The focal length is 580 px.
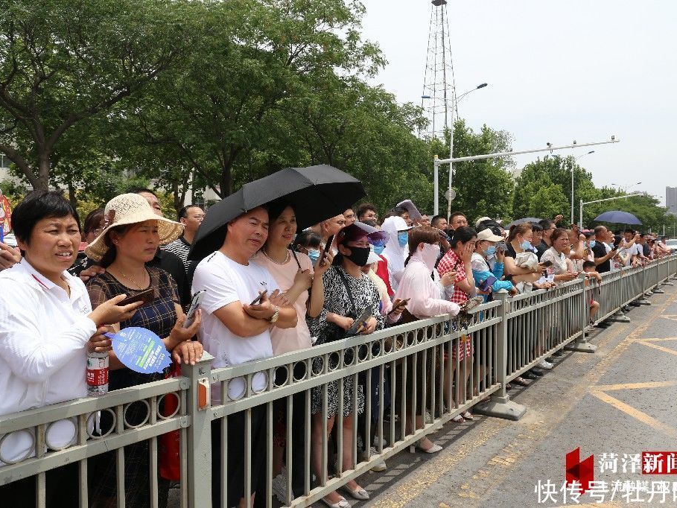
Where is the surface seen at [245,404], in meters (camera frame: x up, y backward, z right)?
(-0.70, -2.72, -0.44)

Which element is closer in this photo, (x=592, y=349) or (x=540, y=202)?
(x=592, y=349)

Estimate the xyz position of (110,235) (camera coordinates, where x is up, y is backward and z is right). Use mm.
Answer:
(91, -2798, -1096)

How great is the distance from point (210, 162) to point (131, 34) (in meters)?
8.49

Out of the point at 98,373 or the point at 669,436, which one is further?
the point at 669,436

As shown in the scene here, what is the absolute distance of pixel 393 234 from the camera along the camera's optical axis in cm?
634

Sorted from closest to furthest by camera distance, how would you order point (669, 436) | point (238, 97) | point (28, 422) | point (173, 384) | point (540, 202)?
point (28, 422)
point (173, 384)
point (669, 436)
point (238, 97)
point (540, 202)

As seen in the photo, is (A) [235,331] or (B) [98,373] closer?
(B) [98,373]

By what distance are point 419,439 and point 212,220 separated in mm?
2507

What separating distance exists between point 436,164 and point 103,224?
76.7 ft

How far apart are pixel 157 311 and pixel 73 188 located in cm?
2437

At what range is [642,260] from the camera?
593 inches

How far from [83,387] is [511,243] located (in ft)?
20.3

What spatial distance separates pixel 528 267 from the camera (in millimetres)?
6367

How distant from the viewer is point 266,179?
327 centimetres

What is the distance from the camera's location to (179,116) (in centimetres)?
1927

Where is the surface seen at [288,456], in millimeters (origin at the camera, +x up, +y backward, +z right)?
(-1063, -3036, -261)

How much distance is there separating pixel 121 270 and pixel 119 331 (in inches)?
27.9

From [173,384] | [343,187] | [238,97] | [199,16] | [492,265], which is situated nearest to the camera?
[173,384]

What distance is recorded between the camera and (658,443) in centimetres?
474

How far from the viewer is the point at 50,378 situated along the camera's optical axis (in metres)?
2.17

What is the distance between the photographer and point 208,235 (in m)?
3.23

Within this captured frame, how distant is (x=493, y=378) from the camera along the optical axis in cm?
555
